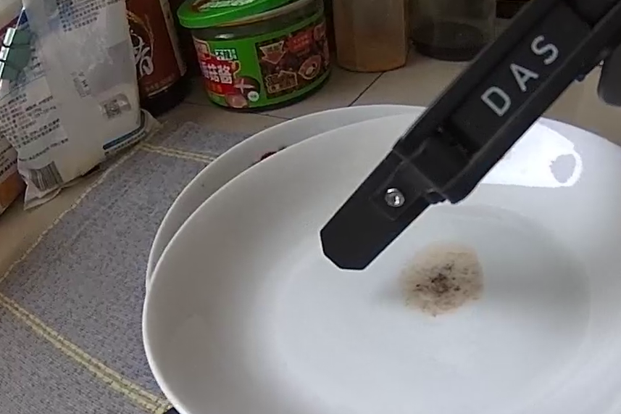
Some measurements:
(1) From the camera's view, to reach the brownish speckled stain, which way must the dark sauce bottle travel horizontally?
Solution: right
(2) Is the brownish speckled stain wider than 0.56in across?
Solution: yes
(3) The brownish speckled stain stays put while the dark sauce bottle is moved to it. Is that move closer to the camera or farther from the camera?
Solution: closer
